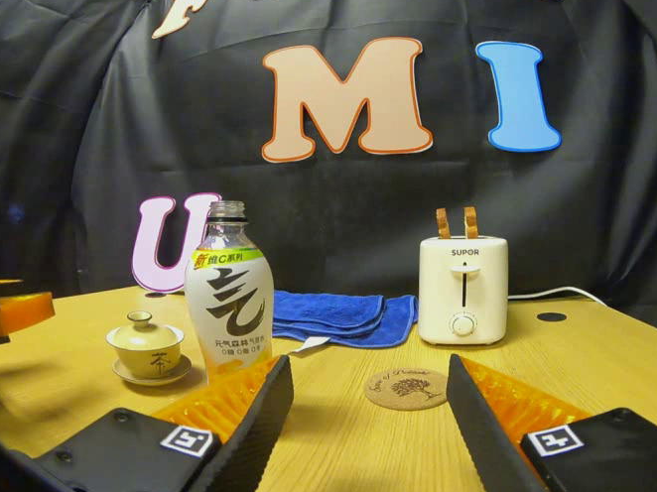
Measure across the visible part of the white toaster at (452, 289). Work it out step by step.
True size ~ 11.9 cm
Edges: (418, 289), (507, 291)
Apparent size = sqrt((507 - 418)**2 + (291 - 289)**2) = 89 px
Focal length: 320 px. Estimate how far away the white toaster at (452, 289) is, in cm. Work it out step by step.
Distance from the camera = focal length * true size / apparent size = 320 * 11.9 / 89 = 42.8 cm
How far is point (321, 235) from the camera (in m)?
0.68
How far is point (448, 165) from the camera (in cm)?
62.9
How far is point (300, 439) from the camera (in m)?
0.19
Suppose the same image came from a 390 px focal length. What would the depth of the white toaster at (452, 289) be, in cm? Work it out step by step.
Distance from the camera = focal length * true size / apparent size = 390 * 11.9 / 89 = 52.1 cm
